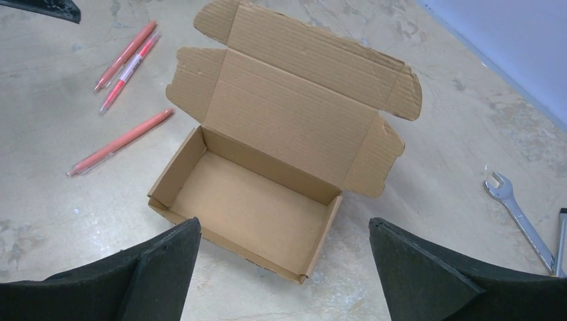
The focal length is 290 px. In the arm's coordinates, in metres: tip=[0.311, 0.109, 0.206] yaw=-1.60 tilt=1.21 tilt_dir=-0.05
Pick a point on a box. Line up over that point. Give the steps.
Box: pixel (294, 142)
Spot straight below the gripper: (275, 271)
Error right in the picture ≈ 0.018 m
Error up in the picture ≈ 0.128 m
Picture right, in the arm's axes = (cos(yaw), sin(yaw)) = (cos(-1.60), sin(-1.60)) = (-0.029, -1.000)
Picture up, in the arm's axes = (-sin(yaw), cos(yaw)) = (1.000, -0.029)
Move = error right · picture right + error up · picture up = 0.018 · (-0.029, -1.000) + 0.128 · (1.000, -0.029) = (0.127, -0.022) m
New position = tip + move = (0.311, 0.109) + (0.127, -0.022) = (0.438, 0.087) m
Distance to move = √(0.127² + (-0.022)²) = 0.129 m
Lined up already (within 0.02 m)? 0.129 ≥ 0.02, so no
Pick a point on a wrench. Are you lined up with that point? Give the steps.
Wrench: pixel (501, 193)
Spot straight below the gripper: (275, 271)
Error right in the picture ≈ 0.288 m
Error up in the picture ≈ 0.095 m
Picture right, in the arm's axes = (cos(yaw), sin(yaw)) = (cos(-1.60), sin(-1.60)) = (-0.029, -1.000)
Picture up, in the arm's axes = (-sin(yaw), cos(yaw)) = (1.000, -0.029)
Move = error right · picture right + error up · picture up = 0.288 · (-0.029, -1.000) + 0.095 · (1.000, -0.029) = (0.087, -0.291) m
New position = tip + move = (0.311, 0.109) + (0.087, -0.291) = (0.398, -0.182) m
Distance to move = √(0.087² + (-0.291)²) = 0.304 m
Lined up (within 0.02 m)? 0.304 ≥ 0.02, so no
